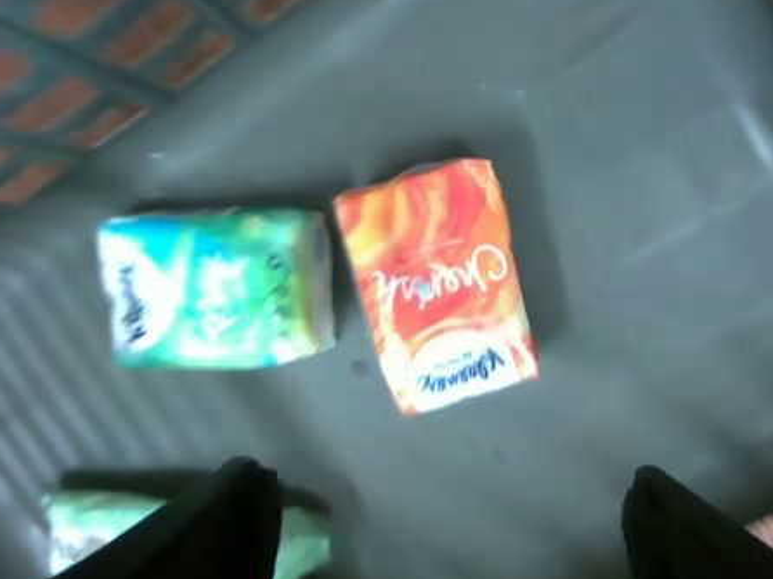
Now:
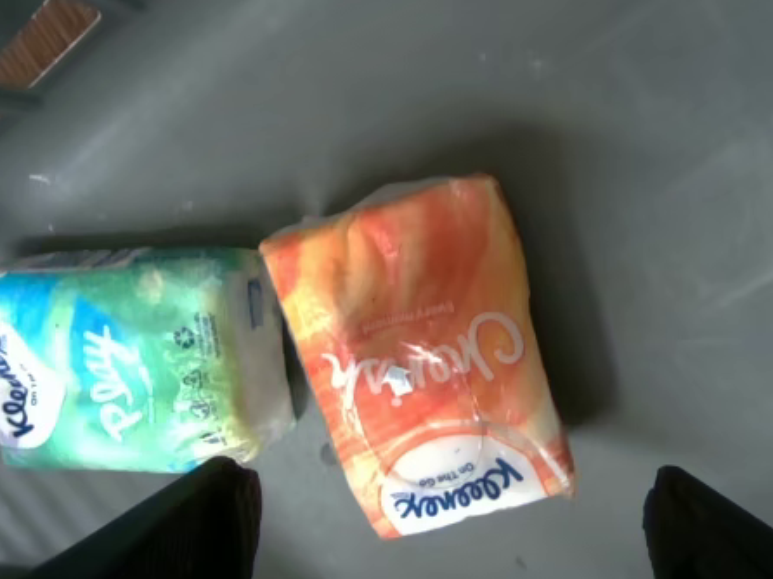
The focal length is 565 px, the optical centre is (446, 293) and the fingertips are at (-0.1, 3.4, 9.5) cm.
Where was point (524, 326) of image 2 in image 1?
[508, 255]
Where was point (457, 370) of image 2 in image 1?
[463, 284]
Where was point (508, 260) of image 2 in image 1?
[499, 212]
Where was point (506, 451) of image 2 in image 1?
[494, 343]
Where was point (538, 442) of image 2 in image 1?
[515, 337]
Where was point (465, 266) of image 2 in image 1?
[471, 214]
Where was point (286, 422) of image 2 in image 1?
[331, 339]
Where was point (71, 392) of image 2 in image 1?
[181, 305]
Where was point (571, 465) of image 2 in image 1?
[536, 355]
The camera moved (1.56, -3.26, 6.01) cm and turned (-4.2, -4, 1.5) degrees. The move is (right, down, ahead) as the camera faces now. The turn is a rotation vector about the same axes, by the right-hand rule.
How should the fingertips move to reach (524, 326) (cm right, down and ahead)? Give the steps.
In image 1: (508, 255)
Lens distortion: small
With the camera's turn undone = (508, 255) rotated by (4.2, 4, -1.5) degrees = (547, 210)
Parallax in y = 210 - 326 = -116 px
Pixels from centre = 210 - 293 = -83 px
Depth = (focal length * move down - pixels from centre * move ahead) / parallax = (565 * (-3.26) - (-83) * 6.01) / (-116) = (-1841.9 - (-498.83)) / (-116) = -1343.07 / (-116) = 11.6 cm
Right of the camera = (x - centre x) * depth / focal length = (524 - 446) * 11.6 / 565 = 1.6 cm
Down from the camera = (y - centre y) * depth / focal length = (326 - 293) * 11.6 / 565 = 0.7 cm
Offset = (right, down, depth) - fingertips = (1.6, 0.7, 11.6) - (-0.1, 3.4, 9.5) = (1.7, -2.7, 2.1) cm
Between the fingers? no
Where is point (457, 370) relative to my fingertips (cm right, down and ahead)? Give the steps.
In image 1: (463, 284)
Lens distortion: small
With the camera's turn undone = (463, 284) rotated by (4.2, 4, -1.5) degrees = (502, 241)
Parallax in y = 241 - 370 = -129 px
Pixels from centre = 241 - 293 = -52 px
Depth = (focal length * move down - pixels from centre * move ahead) / parallax = (565 * (-3.26) - (-52) * 6.01) / (-129) = (-1841.9 - (-312.52)) / (-129) = -1529.38 / (-129) = 11.9 cm
Right of the camera = (x - centre x) * depth / focal length = (457 - 446) * 11.9 / 565 = 0.2 cm
Down from the camera = (y - centre y) * depth / focal length = (370 - 293) * 11.9 / 565 = 1.6 cm
Offset = (right, down, depth) - fingertips = (0.2, 1.6, 11.9) - (-0.1, 3.4, 9.5) = (0.3, -1.8, 2.4) cm
Between the fingers? no
